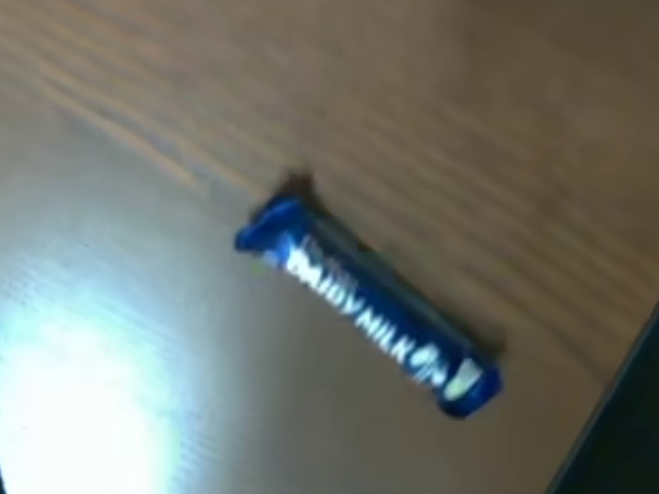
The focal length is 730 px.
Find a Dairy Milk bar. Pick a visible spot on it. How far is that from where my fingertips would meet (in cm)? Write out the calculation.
Where the fingertips would meet: at (320, 482), depth ≈ 9.5 cm
Dairy Milk bar: at (368, 297), depth ≈ 33.6 cm
Forward = object depth - fingertip depth = 33.6 - 9.5 = 24.1 cm
Right of the fingertips ≈ 2.0 cm
Down from the fingertips ≈ -0.1 cm
Total distance = √(forward² + right² + down²) = √(24.1² + 2.0² + (-0.1)²) = 24.2 cm
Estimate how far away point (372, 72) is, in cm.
34.8
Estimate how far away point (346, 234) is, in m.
0.36
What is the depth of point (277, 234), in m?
0.33
